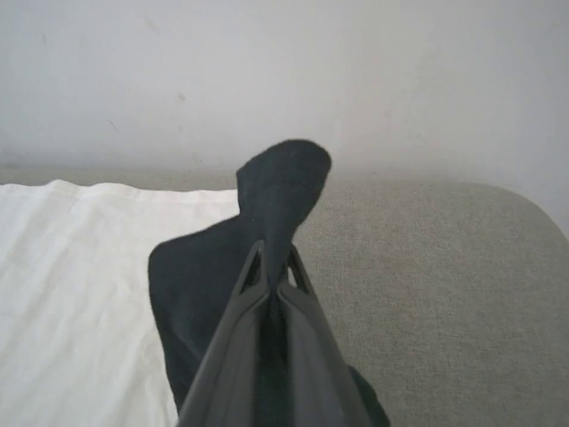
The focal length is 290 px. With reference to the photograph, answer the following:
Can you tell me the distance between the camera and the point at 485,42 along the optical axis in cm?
30.5

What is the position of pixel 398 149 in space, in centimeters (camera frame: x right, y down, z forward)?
(16.3, -9.2, 42.6)

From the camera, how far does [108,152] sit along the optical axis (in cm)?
48.8

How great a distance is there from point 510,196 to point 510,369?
8.76 inches

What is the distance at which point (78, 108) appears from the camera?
42.1cm

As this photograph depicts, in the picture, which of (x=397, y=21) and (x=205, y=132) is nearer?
(x=397, y=21)

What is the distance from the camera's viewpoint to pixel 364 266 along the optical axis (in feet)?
0.882

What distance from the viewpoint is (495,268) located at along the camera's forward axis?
0.272 meters

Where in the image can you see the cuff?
(286, 169)

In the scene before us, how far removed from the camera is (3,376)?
201 mm

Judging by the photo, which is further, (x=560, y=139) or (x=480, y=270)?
(x=560, y=139)

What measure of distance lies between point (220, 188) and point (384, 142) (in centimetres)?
23.9

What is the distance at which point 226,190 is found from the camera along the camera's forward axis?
1.102 ft

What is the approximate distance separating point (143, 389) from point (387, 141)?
1.300 feet

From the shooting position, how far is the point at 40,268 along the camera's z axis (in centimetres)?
26.1

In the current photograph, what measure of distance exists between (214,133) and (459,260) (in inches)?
13.82

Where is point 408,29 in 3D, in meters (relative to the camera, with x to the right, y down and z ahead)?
(0.128, -0.191, 0.303)

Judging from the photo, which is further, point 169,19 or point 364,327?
point 169,19
